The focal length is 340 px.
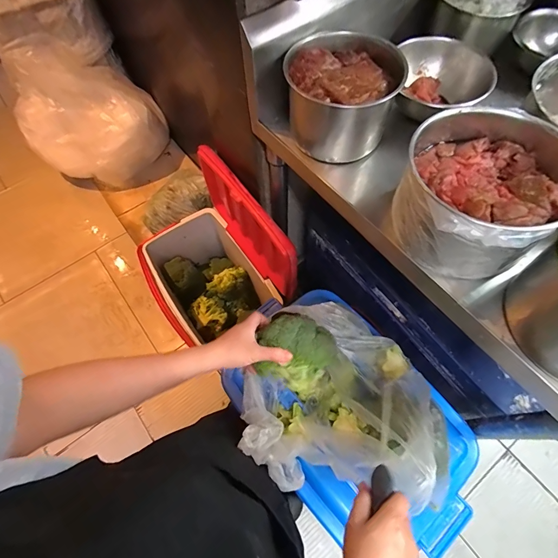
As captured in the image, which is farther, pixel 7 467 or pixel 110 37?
pixel 110 37

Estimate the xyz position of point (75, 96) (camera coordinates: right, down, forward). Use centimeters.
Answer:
(-75.0, -67.4, 125.2)

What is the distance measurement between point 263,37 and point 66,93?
1127mm

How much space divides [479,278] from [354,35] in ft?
1.368

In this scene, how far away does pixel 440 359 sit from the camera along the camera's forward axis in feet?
2.382

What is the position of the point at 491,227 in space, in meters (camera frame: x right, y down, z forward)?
(0.224, -0.054, 0.357)

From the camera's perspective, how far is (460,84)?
1.877ft

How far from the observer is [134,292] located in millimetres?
1383

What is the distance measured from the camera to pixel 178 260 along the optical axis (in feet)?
3.791

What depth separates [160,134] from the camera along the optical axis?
5.152 feet

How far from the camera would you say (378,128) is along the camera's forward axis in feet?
1.787

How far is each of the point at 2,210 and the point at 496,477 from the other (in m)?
2.226

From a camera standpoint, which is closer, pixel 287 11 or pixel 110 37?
pixel 287 11

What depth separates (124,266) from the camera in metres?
1.416

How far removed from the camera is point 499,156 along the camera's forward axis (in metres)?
0.450

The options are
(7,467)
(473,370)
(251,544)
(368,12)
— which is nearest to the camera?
(7,467)

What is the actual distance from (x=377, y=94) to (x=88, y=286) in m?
1.330

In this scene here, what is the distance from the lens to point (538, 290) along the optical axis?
15.83 inches

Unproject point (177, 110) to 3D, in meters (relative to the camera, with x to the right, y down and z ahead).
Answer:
(-0.469, -0.779, 1.569)

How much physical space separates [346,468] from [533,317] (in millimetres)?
313

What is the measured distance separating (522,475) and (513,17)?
1233mm

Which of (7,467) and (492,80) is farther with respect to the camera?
(492,80)

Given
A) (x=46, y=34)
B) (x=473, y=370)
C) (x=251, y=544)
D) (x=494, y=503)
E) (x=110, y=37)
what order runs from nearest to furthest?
(x=251, y=544) → (x=473, y=370) → (x=494, y=503) → (x=46, y=34) → (x=110, y=37)
